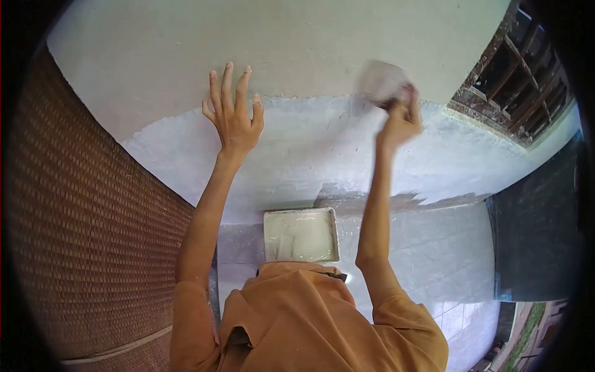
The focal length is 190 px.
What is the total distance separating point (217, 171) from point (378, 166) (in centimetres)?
29.2

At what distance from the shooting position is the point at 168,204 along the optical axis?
82.7cm

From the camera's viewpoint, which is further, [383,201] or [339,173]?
[339,173]

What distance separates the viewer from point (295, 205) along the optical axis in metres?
1.133

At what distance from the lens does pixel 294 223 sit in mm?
946

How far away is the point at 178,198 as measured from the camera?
2.971ft

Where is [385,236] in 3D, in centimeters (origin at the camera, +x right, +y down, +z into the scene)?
(17.6, 9.1, 34.3)

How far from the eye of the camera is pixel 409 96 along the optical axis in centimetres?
26.6

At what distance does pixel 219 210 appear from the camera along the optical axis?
0.309 m

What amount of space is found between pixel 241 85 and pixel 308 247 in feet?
2.638

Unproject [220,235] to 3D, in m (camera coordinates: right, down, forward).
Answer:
(-0.576, 0.337, 1.315)

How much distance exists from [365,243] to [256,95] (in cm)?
35.4

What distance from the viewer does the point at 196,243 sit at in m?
0.268

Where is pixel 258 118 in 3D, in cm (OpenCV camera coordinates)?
(-6.6, -12.5, 30.6)

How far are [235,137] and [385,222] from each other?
12.59 inches

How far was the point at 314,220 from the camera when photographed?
95.5cm

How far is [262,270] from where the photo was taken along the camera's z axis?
1.655ft

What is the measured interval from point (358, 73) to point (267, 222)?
30.75 inches

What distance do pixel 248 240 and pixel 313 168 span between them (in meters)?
0.944
